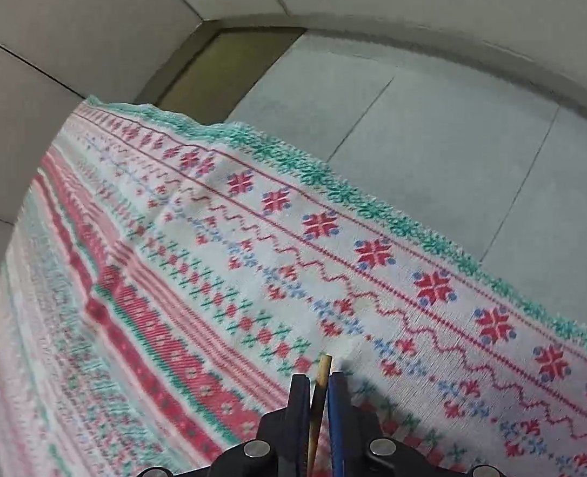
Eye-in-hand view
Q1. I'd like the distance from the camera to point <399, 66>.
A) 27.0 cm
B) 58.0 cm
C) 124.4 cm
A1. B

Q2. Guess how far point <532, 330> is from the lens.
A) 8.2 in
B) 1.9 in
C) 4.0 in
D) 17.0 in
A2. C

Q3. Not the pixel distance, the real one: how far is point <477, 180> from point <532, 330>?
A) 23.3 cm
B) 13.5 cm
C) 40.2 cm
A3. C

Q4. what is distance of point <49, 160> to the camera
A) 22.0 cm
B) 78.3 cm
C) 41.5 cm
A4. C

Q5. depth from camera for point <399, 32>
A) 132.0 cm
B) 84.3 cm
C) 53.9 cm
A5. C

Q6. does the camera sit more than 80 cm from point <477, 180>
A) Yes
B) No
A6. B

